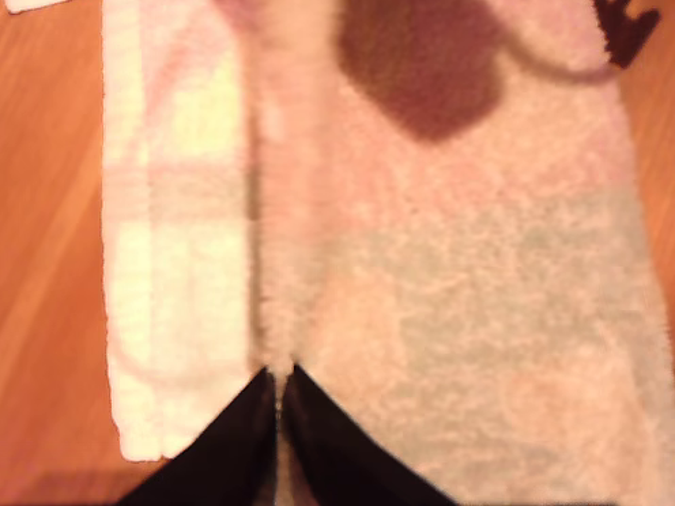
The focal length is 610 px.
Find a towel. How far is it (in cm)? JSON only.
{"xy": [451, 268], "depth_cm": 15.3}
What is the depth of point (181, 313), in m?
0.169
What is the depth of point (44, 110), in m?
0.185
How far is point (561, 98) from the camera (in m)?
0.155
